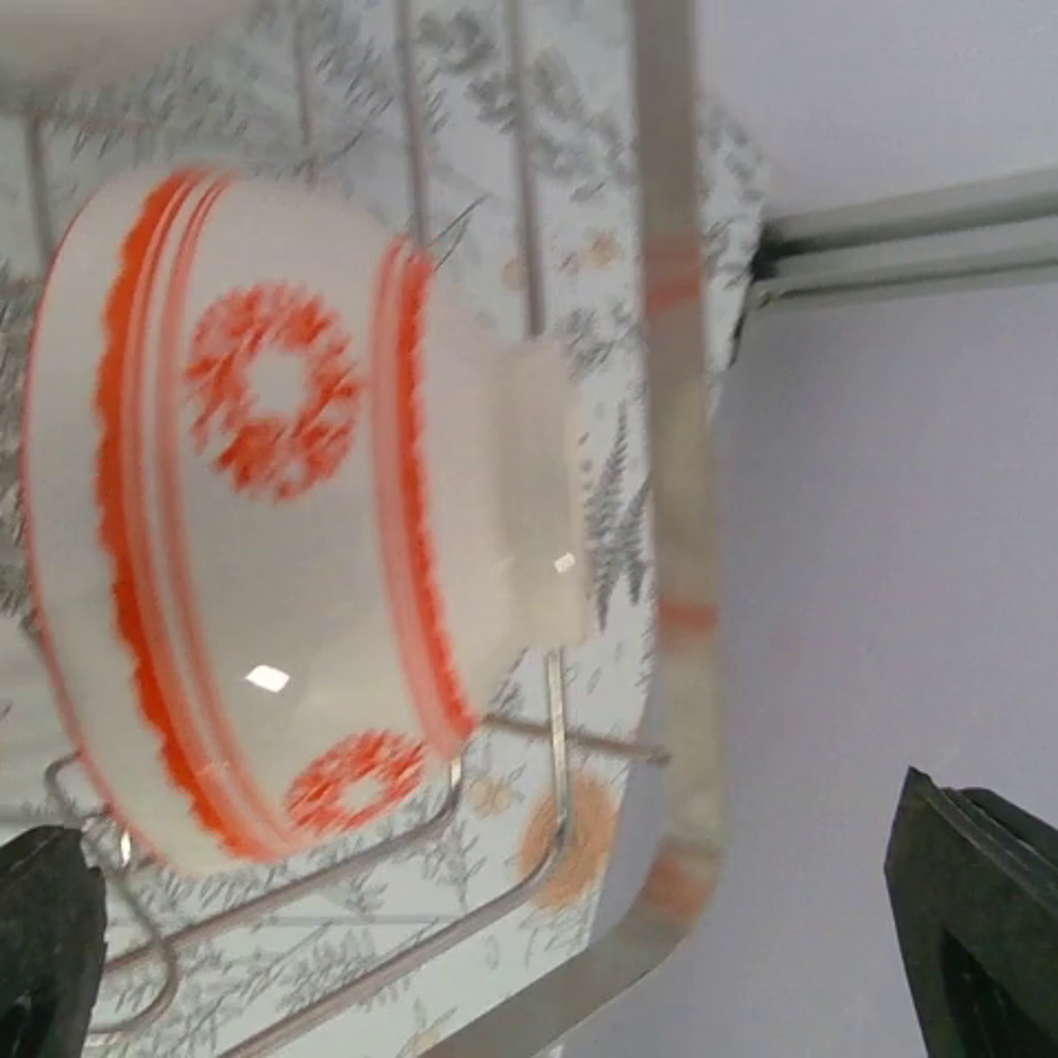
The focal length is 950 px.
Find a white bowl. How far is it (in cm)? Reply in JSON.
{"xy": [309, 556], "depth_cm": 11.0}
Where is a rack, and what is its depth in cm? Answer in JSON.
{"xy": [666, 904], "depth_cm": 17.8}
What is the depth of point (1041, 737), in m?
0.304
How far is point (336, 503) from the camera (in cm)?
11.1
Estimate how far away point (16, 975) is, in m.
0.079
